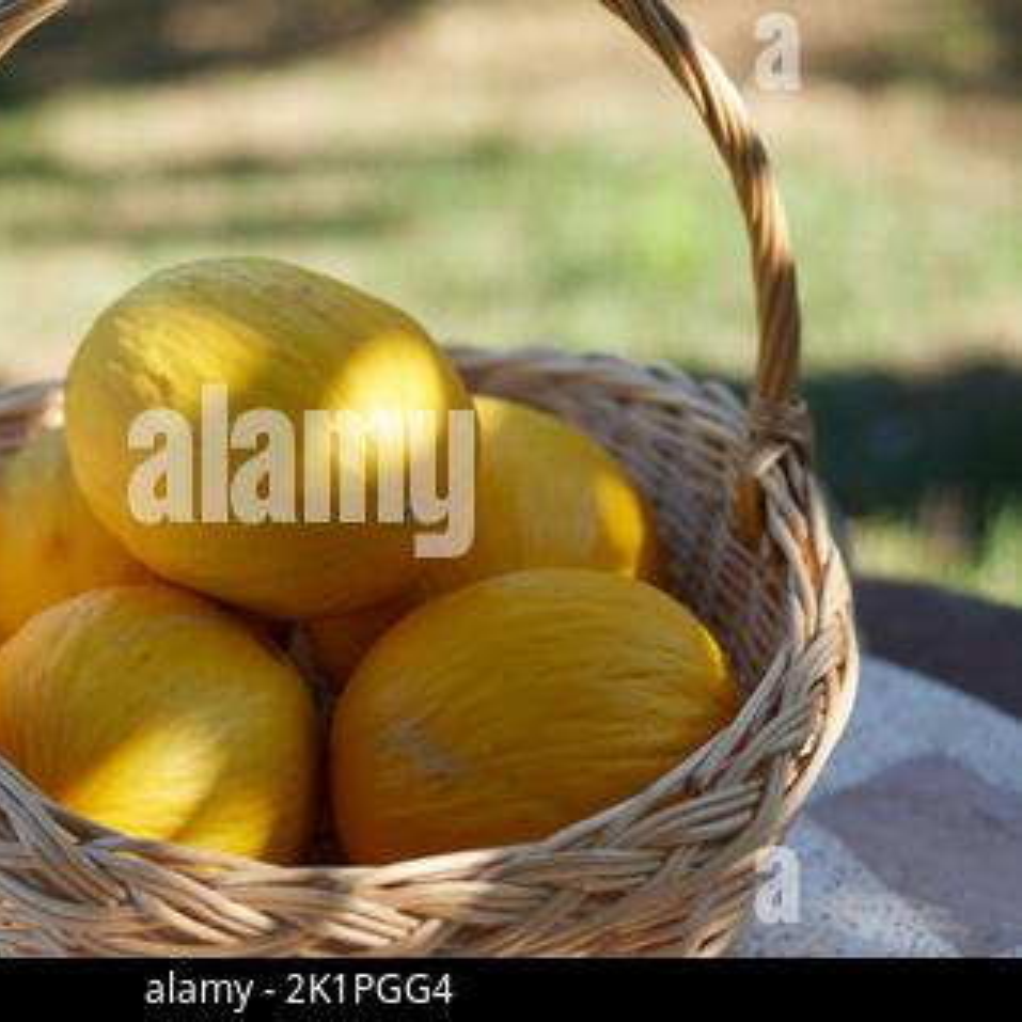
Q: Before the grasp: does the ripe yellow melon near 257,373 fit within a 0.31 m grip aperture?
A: yes
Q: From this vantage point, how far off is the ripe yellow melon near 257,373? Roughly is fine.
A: approximately 48 in
